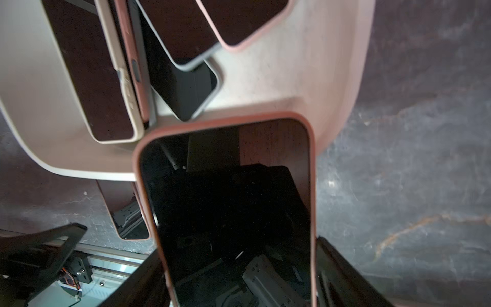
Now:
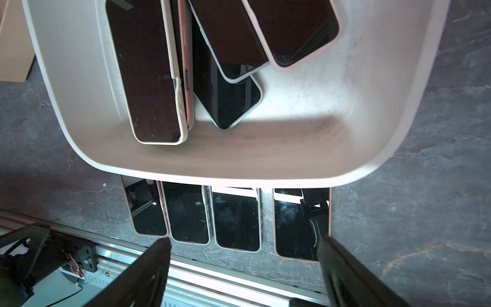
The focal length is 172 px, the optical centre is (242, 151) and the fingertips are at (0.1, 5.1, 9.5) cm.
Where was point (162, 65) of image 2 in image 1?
[105, 57]
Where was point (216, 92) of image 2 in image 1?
[174, 84]
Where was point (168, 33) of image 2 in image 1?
[104, 21]
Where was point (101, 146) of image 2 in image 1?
[62, 151]
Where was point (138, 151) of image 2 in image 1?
[101, 152]
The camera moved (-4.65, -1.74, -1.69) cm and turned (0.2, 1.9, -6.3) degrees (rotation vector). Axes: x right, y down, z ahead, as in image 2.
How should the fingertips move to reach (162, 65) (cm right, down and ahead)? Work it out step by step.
Same point in image 1: (105, 57)
Lens distortion: small
With the camera's turn undone = (105, 57) rotated by (-0.2, -1.9, 6.3) degrees = (107, 40)
Shift in x = 107 - 162 = -55 px
Pixels from centre = 107 - 242 = -135 px
Depth = (focal length * move right - pixels from centre * move ahead) / shift = (172 * (-4.65) - (-135) * (-1.69)) / (-55) = (-799.8 - 228.15) / (-55) = -1027.95 / (-55) = 18.7 cm
Right of the camera ≈ -8.7 cm
Down from the camera ≈ -8.7 cm
Offset = (right, down, depth) - fingertips = (-8.7, -8.7, 18.7) - (0.1, 5.1, 9.5) = (-8.8, -13.8, 9.2) cm
Between the fingers? no
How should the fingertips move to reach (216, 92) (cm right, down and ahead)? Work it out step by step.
Same point in image 1: (174, 84)
Lens distortion: small
With the camera's turn undone = (174, 84) rotated by (-0.2, -1.9, 6.3) degrees = (175, 76)
Shift in x = 175 - 216 = -41 px
Pixels from centre = 175 - 242 = -67 px
Depth = (focal length * move right - pixels from centre * move ahead) / shift = (172 * (-4.65) - (-67) * (-1.69)) / (-41) = (-799.8 - 113.23) / (-41) = -913.03 / (-41) = 22.3 cm
Right of the camera ≈ -3.4 cm
Down from the camera ≈ -7.1 cm
Offset = (right, down, depth) - fingertips = (-3.4, -7.1, 22.3) - (0.1, 5.1, 9.5) = (-3.5, -12.2, 12.8) cm
Between the fingers? no
